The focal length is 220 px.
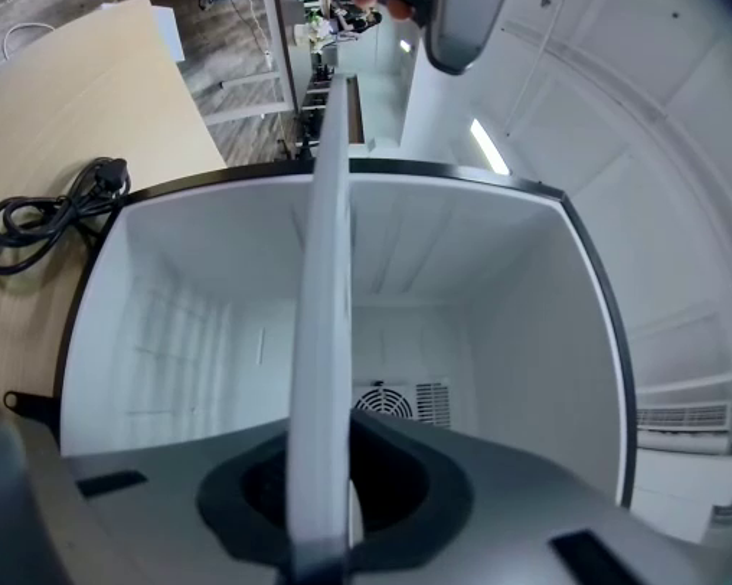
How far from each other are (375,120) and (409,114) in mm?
821

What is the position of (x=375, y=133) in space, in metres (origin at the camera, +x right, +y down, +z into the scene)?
(0.251, -3.314, 3.987)

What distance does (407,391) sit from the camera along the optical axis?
27.9 centimetres

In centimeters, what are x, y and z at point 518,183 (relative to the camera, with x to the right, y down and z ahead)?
(13.4, -9.5, 16.2)

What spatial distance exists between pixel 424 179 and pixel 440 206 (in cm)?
2.7

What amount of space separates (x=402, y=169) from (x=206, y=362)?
1.059ft

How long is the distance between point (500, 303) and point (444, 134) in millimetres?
4729

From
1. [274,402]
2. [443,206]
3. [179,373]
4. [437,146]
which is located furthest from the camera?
[437,146]

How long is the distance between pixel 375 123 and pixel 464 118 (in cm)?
173.0

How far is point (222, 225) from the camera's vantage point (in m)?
0.163

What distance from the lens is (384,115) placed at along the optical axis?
370.1 centimetres

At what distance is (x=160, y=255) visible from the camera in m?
0.175

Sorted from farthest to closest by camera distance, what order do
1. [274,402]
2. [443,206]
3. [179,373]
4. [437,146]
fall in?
1. [437,146]
2. [274,402]
3. [179,373]
4. [443,206]

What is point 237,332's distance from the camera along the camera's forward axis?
0.286m

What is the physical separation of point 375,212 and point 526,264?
0.165 meters

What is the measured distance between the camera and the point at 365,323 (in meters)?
0.311

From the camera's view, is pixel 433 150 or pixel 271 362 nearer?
pixel 271 362

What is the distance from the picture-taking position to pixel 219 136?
55.43 inches

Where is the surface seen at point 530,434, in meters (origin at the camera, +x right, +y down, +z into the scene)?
(0.168, 0.138, 0.166)

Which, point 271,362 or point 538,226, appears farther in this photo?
point 271,362

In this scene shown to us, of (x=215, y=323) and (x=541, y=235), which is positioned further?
(x=215, y=323)

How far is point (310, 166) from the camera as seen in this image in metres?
0.147

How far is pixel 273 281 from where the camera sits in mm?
248
